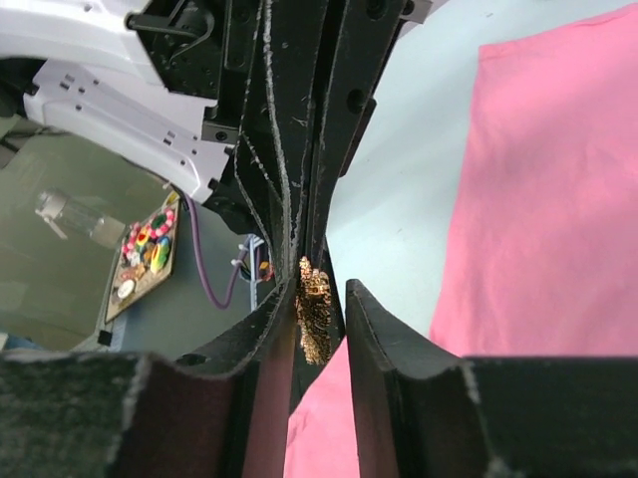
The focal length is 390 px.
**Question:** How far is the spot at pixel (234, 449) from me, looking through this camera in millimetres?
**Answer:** Around 62 millimeters.

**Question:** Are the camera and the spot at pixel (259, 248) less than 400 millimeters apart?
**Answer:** No.

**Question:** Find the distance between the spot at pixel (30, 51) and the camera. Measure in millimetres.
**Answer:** Around 313 millimeters.

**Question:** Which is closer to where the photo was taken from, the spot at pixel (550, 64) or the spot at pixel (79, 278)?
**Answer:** The spot at pixel (550, 64).

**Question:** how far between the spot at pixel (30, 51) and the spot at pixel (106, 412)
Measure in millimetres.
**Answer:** Around 395 millimeters.

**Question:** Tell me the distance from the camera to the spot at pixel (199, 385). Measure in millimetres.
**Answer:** Around 44 millimeters.

